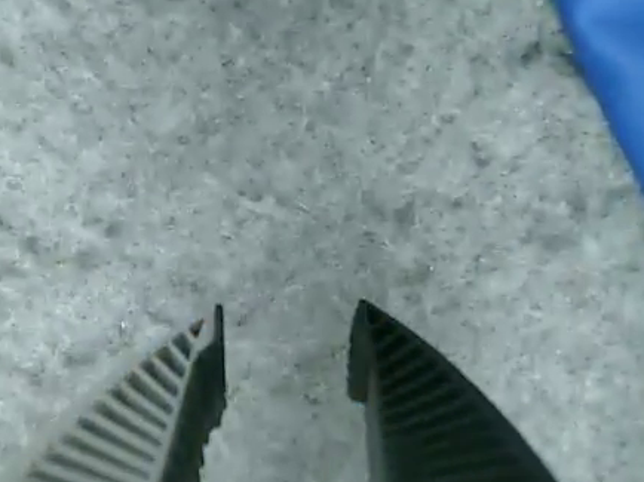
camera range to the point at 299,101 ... 16.5 centimeters.
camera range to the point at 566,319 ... 21.0 centimeters.
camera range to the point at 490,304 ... 20.5 centimeters.
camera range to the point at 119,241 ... 18.4 centimeters.
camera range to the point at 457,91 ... 16.6 centimeters.
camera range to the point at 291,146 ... 17.2 centimeters.
